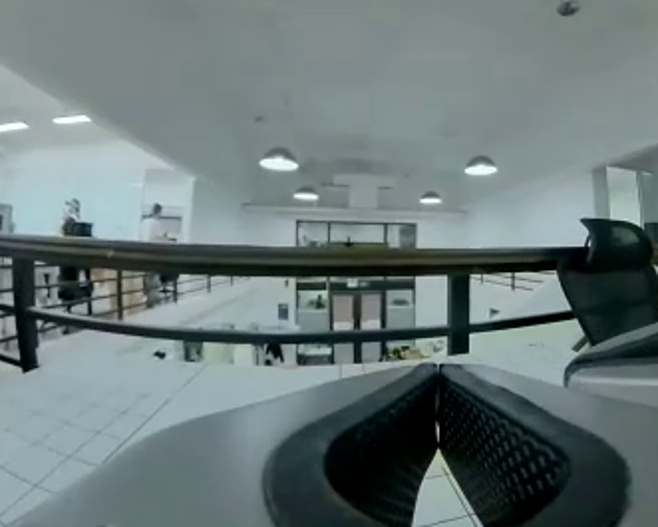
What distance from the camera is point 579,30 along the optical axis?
199.0cm

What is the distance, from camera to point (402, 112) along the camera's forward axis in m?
4.625

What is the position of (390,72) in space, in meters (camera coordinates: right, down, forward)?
(0.712, -2.657, 3.651)

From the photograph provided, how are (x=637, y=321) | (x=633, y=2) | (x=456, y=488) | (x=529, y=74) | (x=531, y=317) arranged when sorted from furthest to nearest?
(x=529, y=74) > (x=633, y=2) > (x=531, y=317) > (x=637, y=321) > (x=456, y=488)

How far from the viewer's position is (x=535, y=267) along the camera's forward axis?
0.778m

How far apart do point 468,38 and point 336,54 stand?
170.9 centimetres

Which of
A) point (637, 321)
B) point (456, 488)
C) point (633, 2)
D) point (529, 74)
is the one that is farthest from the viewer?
point (529, 74)

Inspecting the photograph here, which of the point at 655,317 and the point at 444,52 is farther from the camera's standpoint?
the point at 444,52

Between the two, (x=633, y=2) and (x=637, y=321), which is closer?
(x=637, y=321)

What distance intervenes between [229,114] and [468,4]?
417.5 centimetres

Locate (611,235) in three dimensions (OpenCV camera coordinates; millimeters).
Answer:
(810, -58, 621)

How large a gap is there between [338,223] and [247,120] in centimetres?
287.5

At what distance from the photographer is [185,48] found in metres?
3.441

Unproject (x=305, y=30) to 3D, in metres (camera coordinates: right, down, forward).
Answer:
(-0.467, -2.698, 3.071)

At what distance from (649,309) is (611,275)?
0.181 m

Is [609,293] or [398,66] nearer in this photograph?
[609,293]

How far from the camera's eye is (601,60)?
2.267 meters

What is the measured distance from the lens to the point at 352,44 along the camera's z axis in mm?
3222

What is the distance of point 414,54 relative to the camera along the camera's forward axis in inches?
126.94

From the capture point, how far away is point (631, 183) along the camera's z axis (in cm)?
304.8

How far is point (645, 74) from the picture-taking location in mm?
1861

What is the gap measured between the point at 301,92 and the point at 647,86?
5.035m

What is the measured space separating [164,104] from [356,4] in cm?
268.2
